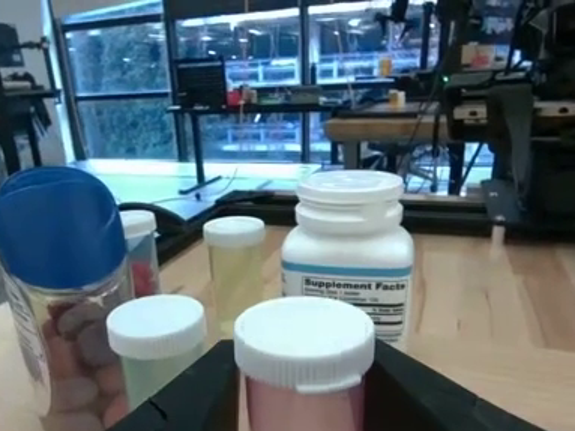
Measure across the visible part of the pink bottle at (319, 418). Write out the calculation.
True span ≈ 2.2 cm
Endpoints: (248, 418), (362, 418)
Span in the image = 362 − 248 = 114 px
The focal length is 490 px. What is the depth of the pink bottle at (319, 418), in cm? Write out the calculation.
Depth = focal length × true span ÷ span in the image = 490 × 2.2 ÷ 114 = 9.5 cm
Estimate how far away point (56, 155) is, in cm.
413.6
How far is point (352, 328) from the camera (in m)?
0.092
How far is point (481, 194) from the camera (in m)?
0.585
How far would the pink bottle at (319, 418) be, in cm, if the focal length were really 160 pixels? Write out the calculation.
Depth = focal length × true span ÷ span in the image = 160 × 2.2 ÷ 114 = 3.1 cm
